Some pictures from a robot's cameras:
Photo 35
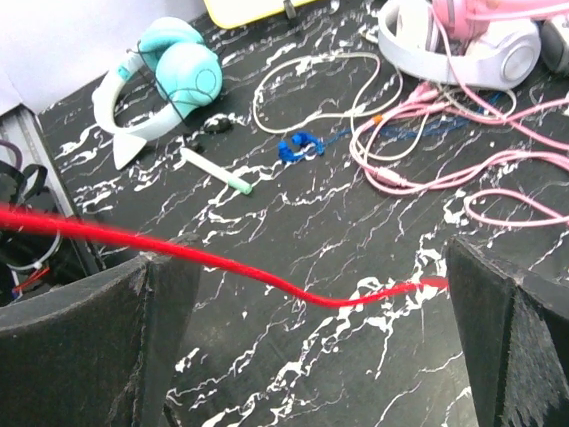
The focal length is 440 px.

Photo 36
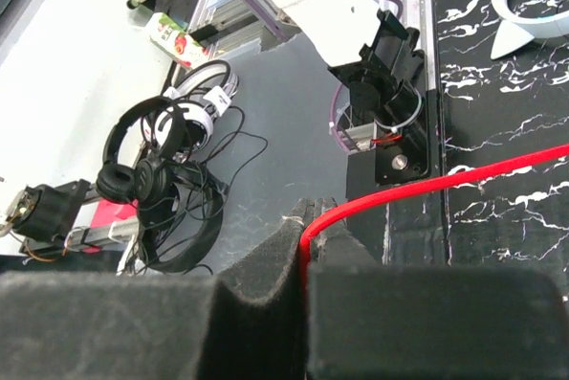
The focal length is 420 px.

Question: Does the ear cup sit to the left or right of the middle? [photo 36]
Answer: left

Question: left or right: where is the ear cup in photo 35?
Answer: left

